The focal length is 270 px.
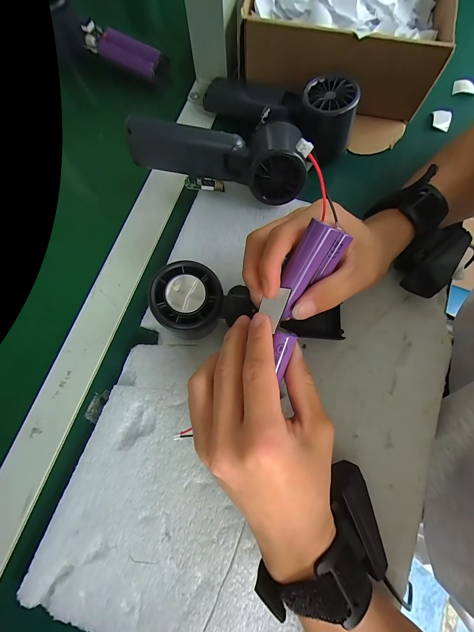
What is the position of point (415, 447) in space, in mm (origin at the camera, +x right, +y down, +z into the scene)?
(154, 114, 223)

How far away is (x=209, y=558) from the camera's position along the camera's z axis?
0.669 feet

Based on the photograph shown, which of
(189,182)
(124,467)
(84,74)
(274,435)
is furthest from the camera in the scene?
(84,74)

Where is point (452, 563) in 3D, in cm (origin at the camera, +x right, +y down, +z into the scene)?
(18.7, 21.6, 22.0)

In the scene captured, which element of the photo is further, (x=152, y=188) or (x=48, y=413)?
(x=152, y=188)

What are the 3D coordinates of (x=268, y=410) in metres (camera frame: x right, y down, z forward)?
(0.016, 0.049, 0.134)

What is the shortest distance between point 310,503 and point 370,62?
1.303 ft

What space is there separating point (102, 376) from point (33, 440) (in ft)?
0.253

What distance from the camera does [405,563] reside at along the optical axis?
205mm

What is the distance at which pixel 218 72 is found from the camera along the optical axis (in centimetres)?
31.5

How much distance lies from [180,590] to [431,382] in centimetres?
26.8

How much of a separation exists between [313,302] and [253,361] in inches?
2.32

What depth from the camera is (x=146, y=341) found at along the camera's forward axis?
0.249 meters

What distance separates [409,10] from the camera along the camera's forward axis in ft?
0.990

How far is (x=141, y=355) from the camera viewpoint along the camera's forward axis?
246 millimetres

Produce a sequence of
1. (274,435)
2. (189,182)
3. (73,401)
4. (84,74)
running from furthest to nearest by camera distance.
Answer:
(84,74)
(189,182)
(73,401)
(274,435)

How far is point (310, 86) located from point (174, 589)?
17.64 inches

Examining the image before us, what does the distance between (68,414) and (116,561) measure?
4.89 inches

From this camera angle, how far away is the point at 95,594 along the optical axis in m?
0.199

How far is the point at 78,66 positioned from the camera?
0.357m

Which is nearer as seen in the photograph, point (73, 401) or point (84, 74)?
point (73, 401)

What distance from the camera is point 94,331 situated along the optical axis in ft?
0.857

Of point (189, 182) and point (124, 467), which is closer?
point (124, 467)
